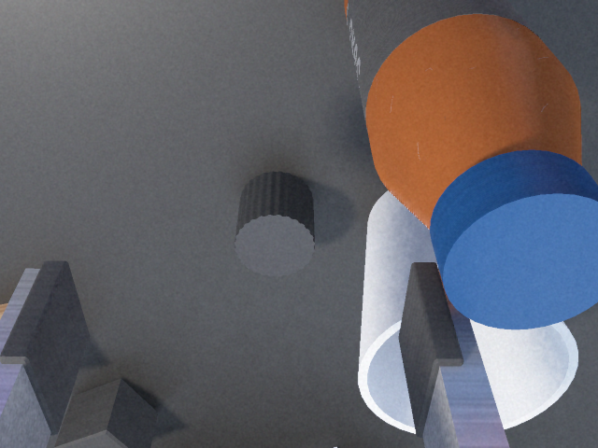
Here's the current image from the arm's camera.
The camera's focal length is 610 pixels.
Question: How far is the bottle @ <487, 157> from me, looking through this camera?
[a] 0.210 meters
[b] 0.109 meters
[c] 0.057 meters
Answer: b

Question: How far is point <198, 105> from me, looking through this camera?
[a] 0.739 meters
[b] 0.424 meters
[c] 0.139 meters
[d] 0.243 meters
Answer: d

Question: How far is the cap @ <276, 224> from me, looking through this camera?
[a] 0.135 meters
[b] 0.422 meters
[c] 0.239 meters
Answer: c

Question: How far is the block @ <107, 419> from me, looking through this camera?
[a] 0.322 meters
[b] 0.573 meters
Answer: a

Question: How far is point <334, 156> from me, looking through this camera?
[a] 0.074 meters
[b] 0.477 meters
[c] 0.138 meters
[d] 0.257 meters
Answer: d

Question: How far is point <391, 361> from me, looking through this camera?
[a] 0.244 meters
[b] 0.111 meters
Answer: a

